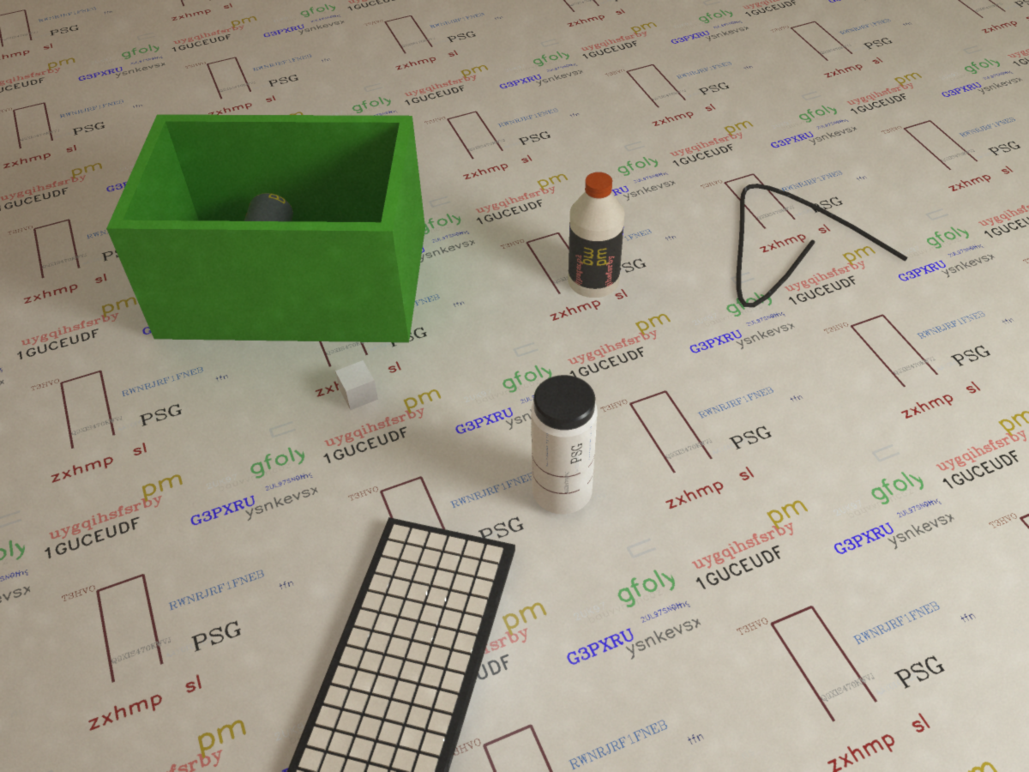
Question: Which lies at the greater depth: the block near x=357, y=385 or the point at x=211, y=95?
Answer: point at x=211, y=95

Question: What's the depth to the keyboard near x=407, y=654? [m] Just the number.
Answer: 0.916

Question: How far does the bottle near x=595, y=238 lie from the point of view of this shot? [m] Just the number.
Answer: 1.149

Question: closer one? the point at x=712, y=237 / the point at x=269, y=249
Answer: point at x=269, y=249

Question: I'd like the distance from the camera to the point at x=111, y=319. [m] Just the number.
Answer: 1.215

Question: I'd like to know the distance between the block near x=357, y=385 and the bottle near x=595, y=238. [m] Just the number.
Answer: 0.313

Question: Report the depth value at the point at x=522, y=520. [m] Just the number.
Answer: 1.021

